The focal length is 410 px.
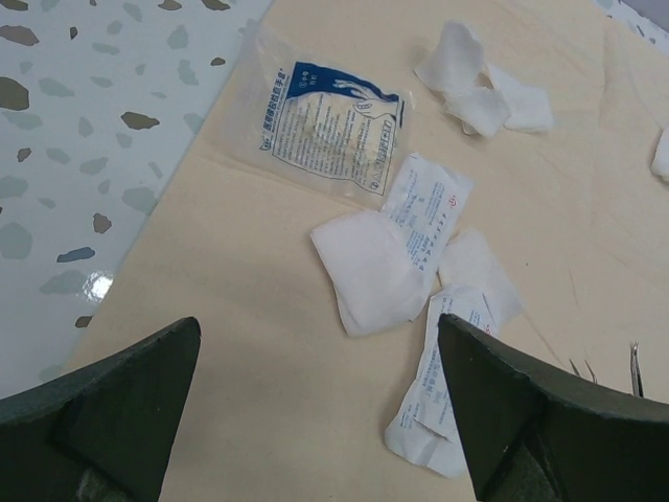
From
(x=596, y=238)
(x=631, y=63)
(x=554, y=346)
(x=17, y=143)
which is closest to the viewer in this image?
(x=17, y=143)

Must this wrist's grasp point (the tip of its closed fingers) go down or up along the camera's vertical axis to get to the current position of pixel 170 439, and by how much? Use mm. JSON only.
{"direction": "down", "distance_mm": 31}

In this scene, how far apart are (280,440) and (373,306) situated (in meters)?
0.086

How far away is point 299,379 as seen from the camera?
8.59 inches

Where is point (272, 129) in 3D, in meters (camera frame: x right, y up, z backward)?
(-0.043, 0.078, -0.253)

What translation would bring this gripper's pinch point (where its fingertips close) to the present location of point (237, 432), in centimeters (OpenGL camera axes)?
(-4.3, -6.4, -5.2)

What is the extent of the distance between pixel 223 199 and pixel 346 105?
104 mm

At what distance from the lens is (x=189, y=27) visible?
0.850ft

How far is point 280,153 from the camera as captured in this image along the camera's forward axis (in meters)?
0.252

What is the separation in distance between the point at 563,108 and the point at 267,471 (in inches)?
15.03

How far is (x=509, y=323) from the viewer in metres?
0.279

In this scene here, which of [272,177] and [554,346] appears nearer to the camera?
[272,177]

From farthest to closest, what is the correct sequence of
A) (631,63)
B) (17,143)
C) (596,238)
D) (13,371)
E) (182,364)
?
(631,63), (596,238), (17,143), (13,371), (182,364)

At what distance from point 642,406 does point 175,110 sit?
0.827 feet

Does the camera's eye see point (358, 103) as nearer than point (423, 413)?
No

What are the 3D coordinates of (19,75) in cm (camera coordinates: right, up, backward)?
(-17.0, 9.4, -21.4)

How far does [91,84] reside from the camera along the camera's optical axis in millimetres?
226

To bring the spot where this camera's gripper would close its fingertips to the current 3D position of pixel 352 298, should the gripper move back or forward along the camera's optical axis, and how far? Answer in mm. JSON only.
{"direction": "forward", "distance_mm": 84}

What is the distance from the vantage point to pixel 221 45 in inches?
10.36

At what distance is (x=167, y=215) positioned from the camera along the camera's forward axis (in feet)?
0.718

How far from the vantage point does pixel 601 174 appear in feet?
1.190

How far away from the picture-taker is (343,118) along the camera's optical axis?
0.266 meters

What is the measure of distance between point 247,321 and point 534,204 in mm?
240

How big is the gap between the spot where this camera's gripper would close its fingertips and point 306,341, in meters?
0.082

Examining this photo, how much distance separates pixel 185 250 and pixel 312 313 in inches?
3.02

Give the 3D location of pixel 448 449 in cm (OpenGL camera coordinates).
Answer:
(6.1, -11.0, -22.9)
